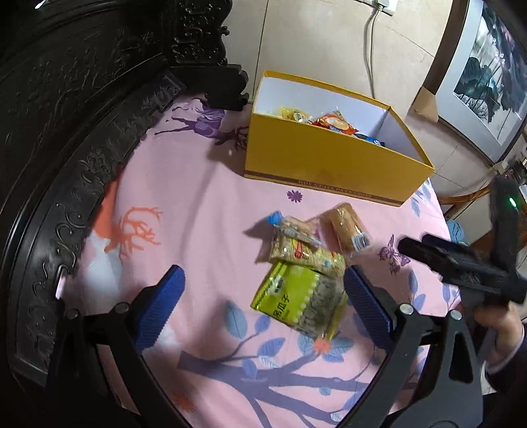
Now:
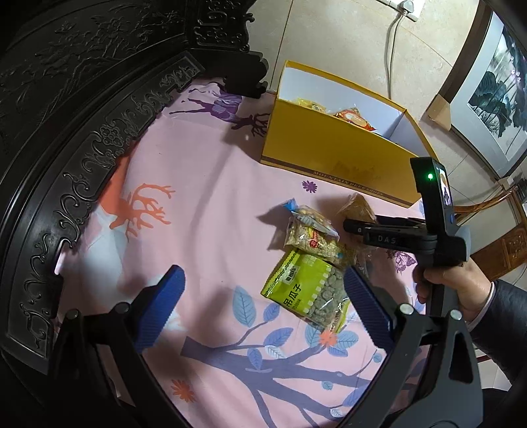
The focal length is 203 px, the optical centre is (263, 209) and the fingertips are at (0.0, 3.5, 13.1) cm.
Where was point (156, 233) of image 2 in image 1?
[147, 254]
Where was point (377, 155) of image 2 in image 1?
[362, 159]
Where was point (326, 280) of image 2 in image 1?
[314, 289]
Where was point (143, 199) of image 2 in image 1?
[133, 223]
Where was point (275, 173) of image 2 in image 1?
[259, 185]
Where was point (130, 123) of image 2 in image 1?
[115, 149]
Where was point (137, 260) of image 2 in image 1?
[131, 281]
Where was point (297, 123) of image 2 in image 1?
[275, 136]
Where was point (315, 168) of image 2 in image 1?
[299, 177]
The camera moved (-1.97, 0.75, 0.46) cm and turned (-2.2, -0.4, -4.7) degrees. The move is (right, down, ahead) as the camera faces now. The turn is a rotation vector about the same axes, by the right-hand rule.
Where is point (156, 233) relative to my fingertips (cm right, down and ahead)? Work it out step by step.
Match in image 1: (147, 254)
Lens distortion: too large to triangulate
Depth by eye ≈ 21.9 cm
Right of the camera ≈ -12.8 cm
Down from the camera ≈ 2.9 cm
From the fingertips = (right, down, depth) - fingertips = (-12.8, 2.9, 21.9) - (0.0, 3.5, 13.1) = (-12.8, -0.6, 8.8) cm
Between the fingers? no
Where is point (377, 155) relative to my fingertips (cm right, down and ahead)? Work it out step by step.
Match in image 1: (362, 159)
Lens distortion: too large to triangulate
Depth by eye ≈ 26.1 cm
Right of the camera ≈ 17.2 cm
Down from the camera ≈ -8.1 cm
From the fingertips = (right, down, depth) - fingertips = (17.2, -8.1, 26.1) - (0.0, 3.5, 13.1) = (17.2, -11.6, 13.0) cm
Between the fingers? no
